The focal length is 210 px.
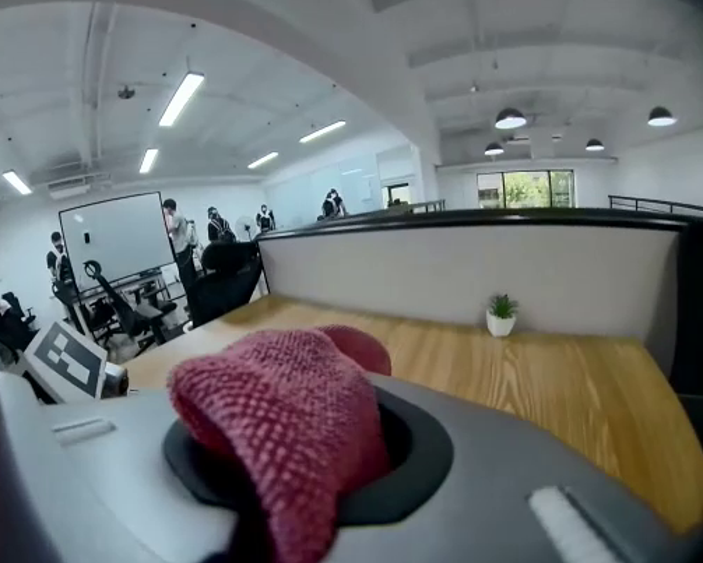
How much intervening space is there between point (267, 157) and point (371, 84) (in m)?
4.625

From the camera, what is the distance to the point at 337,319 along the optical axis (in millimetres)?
622

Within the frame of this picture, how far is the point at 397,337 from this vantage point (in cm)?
50.3

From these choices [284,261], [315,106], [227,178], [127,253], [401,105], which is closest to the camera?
[284,261]

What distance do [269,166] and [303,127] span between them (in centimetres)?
184.0

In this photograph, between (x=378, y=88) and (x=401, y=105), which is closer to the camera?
(x=378, y=88)

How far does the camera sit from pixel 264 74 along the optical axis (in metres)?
2.410

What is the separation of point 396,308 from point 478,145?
24.623ft

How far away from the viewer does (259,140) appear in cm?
484.9

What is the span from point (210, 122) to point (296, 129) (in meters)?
2.309

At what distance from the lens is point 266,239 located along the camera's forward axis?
798 millimetres

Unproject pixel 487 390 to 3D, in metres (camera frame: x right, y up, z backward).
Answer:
(0.233, -0.184, -0.318)

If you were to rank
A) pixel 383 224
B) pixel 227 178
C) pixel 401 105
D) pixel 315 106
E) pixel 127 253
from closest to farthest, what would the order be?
pixel 383 224, pixel 127 253, pixel 401 105, pixel 315 106, pixel 227 178

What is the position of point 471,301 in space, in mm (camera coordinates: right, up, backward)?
(290, -49, -487)

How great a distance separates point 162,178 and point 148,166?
127.4 cm

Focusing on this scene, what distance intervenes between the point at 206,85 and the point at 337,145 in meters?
3.534

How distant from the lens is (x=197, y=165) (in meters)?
4.372

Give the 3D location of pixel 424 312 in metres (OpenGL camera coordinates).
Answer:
(0.194, -0.082, -0.560)

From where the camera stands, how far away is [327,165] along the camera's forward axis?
5276 mm

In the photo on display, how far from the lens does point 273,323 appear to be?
2.057 feet

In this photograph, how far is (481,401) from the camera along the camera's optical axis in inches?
11.82

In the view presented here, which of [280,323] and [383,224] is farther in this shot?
[280,323]

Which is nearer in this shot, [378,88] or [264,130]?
[378,88]
